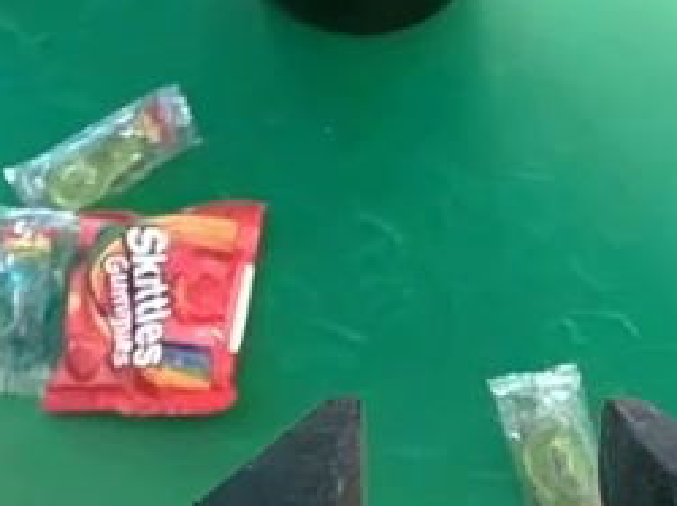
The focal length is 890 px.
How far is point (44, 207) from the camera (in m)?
0.376
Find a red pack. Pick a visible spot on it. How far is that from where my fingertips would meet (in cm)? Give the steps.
Where the fingertips would meet: pixel (508, 446), depth ≈ 10.9 cm
Red pack: pixel (163, 274), depth ≈ 35.2 cm
Forward = object depth - fingertip depth = 35.2 - 10.9 = 24.3 cm
Right of the fingertips ≈ -11.4 cm
Down from the fingertips ≈ -2.7 cm
Distance = sqrt(forward^2 + right^2 + down^2) = sqrt(24.3^2 + (-11.4)^2 + (-2.7)^2) = 27.0 cm
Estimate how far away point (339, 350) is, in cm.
35.8
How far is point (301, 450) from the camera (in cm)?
8.8
